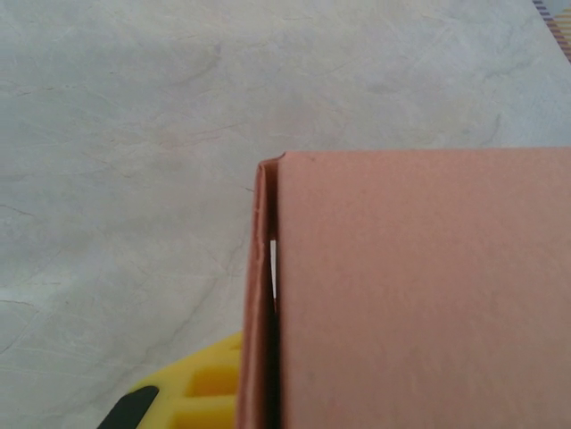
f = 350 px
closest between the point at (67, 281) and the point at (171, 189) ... point at (67, 281)
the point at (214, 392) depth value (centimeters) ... 7.1
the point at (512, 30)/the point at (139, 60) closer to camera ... point at (139, 60)
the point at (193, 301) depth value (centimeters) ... 23.5
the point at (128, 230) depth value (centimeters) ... 23.5
